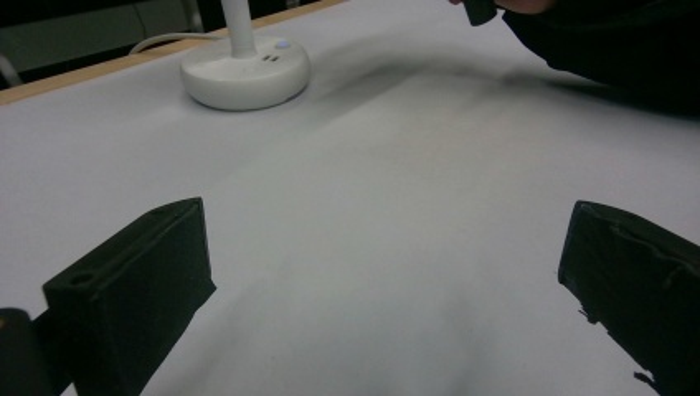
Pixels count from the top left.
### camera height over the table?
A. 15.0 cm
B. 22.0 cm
A

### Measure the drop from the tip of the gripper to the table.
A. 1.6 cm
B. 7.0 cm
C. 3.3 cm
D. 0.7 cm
B

